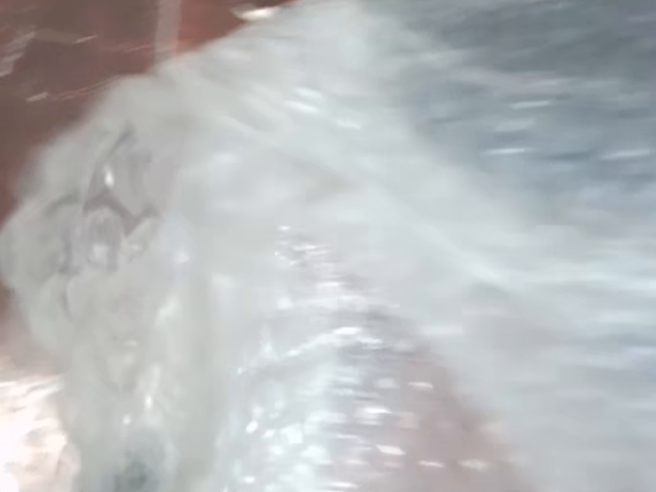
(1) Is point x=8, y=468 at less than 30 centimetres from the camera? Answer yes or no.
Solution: Yes
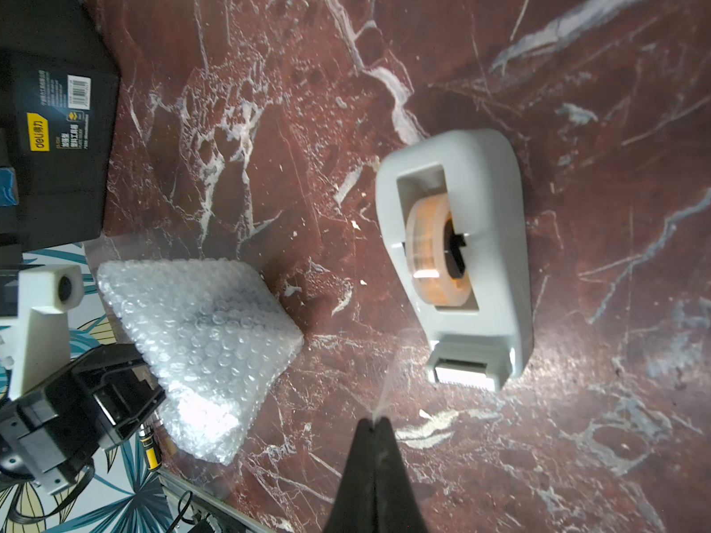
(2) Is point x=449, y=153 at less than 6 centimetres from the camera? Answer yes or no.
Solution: No
